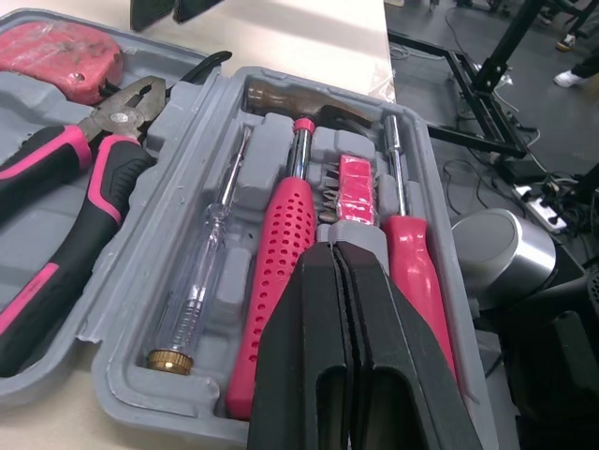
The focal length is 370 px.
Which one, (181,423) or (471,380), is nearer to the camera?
(181,423)

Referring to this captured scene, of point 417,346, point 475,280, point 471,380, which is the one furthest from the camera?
point 475,280

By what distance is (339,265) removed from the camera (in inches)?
3.10

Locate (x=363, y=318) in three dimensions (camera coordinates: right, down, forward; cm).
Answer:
(1.1, 1.6, 6.3)

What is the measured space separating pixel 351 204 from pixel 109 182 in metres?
0.098

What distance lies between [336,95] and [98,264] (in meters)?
0.163

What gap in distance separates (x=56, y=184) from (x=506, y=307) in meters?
0.338

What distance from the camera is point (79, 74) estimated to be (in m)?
0.178

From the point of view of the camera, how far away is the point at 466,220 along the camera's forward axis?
0.356 m

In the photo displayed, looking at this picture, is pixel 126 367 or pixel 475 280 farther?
pixel 475 280

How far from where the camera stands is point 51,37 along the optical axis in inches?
7.20

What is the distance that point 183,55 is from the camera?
219 mm

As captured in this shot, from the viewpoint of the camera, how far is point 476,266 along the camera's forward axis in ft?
1.045

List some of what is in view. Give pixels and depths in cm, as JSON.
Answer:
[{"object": "hammer handle", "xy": [280, 252], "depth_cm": 13.8}]

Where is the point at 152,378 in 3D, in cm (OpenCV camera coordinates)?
(-4.1, 4.3, 10.1)

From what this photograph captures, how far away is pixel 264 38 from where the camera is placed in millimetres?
293

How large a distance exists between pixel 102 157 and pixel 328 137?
0.347 feet

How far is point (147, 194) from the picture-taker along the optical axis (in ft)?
0.442
